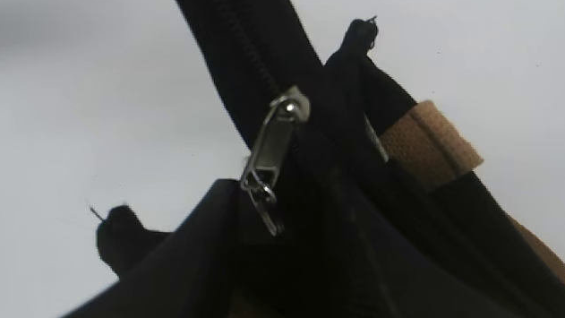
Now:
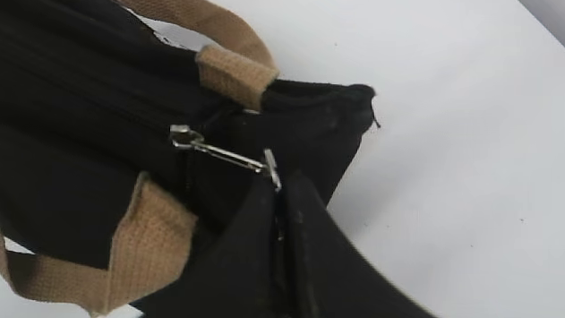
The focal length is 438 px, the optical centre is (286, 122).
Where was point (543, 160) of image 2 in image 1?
out of view
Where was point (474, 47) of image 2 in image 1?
out of view
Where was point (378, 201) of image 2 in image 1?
out of view
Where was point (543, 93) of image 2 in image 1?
out of view
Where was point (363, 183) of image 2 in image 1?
out of view
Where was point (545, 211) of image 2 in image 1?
out of view
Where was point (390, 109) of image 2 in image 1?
out of view
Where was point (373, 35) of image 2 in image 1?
out of view
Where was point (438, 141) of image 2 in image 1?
out of view
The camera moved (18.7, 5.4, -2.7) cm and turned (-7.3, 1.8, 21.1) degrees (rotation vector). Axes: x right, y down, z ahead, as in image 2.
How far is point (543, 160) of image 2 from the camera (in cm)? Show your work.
Match in image 1: out of view, so can't triangulate
Estimated depth ≈ 30.5 cm
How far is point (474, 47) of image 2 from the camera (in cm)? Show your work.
Match in image 1: out of view, so can't triangulate
Estimated depth ≈ 32.7 cm
